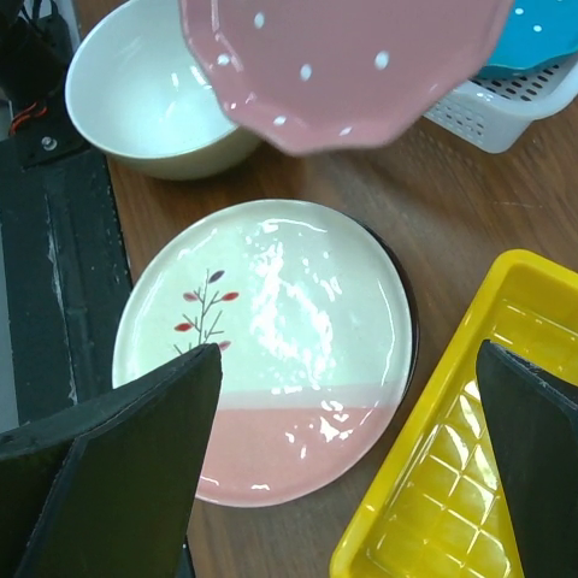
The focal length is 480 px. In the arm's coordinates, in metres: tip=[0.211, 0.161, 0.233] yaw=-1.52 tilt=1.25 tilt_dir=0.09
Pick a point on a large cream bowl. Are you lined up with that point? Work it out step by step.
Large cream bowl: at (149, 84)
Where the gripper would land if lowered straight down: (374, 414)
Error right in the image: about -0.204 m
Error up in the image: about 0.300 m
Image right, in the arm's axes = (cos(yaw), sin(yaw)) = (cos(-1.52), sin(-1.52)) = (0.051, -0.999)
Image up, in the arm's axes = (-sin(yaw), cos(yaw)) = (0.999, 0.051)
Move = error right * image right + error up * image up = -0.204 * (0.051, -0.999) + 0.300 * (0.999, 0.051) = (0.289, 0.219) m
New position = tip + move = (0.211, 0.161) + (0.289, 0.219) = (0.500, 0.380) m
Length of the move = sqrt(0.289^2 + 0.219^2) = 0.363 m
Lined up (within 0.02 m)? 0.363 >= 0.02, so no
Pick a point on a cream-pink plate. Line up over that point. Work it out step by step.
Cream-pink plate: at (270, 343)
Where the gripper would land if lowered straight down: (374, 414)
Error right in the image: about -0.070 m
Error up in the image: about 0.049 m
Image right, in the arm's axes = (cos(yaw), sin(yaw)) = (cos(-1.52), sin(-1.52)) = (0.051, -0.999)
Image up, in the arm's axes = (-sin(yaw), cos(yaw)) = (0.999, 0.051)
Move = error right * image right + error up * image up = -0.070 * (0.051, -0.999) + 0.049 * (0.999, 0.051) = (0.045, 0.072) m
New position = tip + move = (0.211, 0.161) + (0.045, 0.072) = (0.256, 0.233) m
Length of the move = sqrt(0.045^2 + 0.072^2) = 0.085 m
Already lined up (within 0.02 m)? 0.085 >= 0.02, so no
